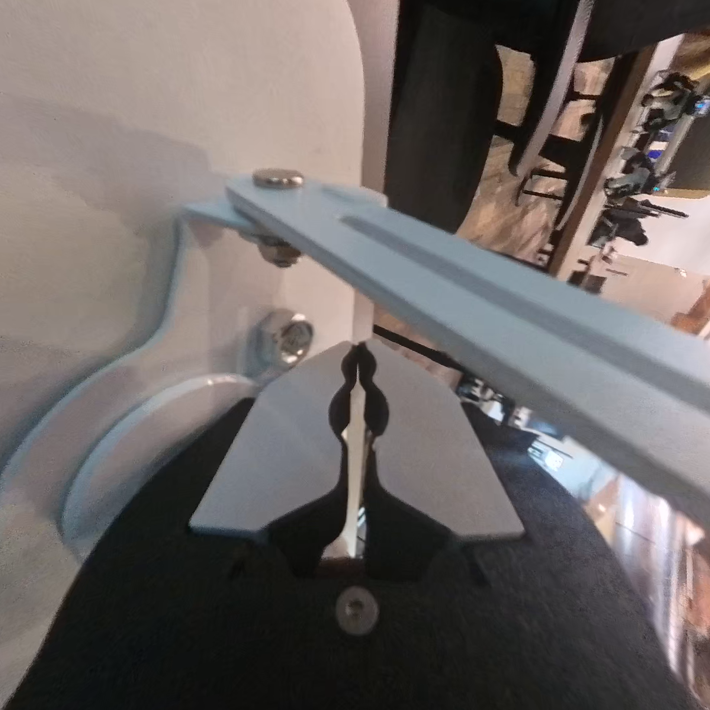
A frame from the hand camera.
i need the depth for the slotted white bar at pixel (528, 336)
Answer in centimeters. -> Approx. 3.4 cm
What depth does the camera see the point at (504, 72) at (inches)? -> Approx. 75.2 in
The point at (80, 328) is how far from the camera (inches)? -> Approx. 2.7 in
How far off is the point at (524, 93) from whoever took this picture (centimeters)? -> Approx. 225.0 cm
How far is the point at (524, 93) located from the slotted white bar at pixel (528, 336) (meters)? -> Approx. 2.931 m
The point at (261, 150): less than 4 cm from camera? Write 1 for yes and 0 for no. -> 0
